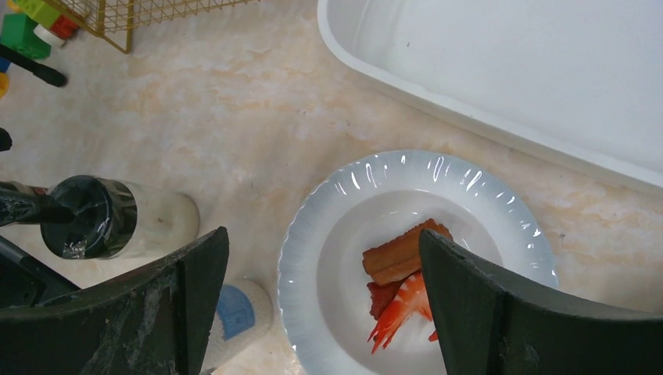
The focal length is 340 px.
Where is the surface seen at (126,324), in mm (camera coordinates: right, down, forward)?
(-45, 30, 74)

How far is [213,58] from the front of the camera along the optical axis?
36.8 centimetres

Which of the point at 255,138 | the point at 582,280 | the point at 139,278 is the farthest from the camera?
the point at 255,138

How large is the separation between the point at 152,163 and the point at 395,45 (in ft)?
0.92

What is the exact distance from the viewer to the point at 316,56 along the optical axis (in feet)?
1.13

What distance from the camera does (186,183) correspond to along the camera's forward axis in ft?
1.15

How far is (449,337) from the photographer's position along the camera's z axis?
0.366ft

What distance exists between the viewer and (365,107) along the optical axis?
1.071 feet

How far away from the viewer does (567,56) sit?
29.6 cm

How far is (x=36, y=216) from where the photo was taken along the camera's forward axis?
20.7 centimetres

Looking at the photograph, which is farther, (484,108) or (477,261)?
(484,108)

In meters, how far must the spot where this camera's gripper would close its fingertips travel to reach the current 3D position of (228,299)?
0.14

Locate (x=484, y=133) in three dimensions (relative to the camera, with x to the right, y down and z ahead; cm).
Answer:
(12.8, -4.7, 28.2)

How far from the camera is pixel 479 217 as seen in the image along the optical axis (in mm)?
262

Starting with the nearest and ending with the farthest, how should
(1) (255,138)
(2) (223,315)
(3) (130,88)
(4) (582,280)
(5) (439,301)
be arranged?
(5) (439,301)
(2) (223,315)
(4) (582,280)
(1) (255,138)
(3) (130,88)

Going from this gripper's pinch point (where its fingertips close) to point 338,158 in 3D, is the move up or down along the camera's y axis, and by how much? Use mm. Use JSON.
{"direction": "up", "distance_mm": 50}

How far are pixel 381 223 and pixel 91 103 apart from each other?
1.183ft

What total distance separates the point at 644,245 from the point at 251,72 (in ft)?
1.26

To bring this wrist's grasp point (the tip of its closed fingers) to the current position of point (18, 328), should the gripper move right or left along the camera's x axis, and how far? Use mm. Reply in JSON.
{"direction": "left", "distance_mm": 41}

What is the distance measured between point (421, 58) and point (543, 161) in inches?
5.64

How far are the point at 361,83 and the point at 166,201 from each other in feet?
0.70

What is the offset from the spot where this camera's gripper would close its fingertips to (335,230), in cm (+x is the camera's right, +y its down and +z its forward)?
(0.7, 1.4, 13.6)

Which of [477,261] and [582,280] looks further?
[582,280]

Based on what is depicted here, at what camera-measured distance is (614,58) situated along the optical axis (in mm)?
289

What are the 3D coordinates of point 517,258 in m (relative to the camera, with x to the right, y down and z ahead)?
(0.138, 0.051, 0.249)

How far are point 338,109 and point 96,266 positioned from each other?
11.94 inches
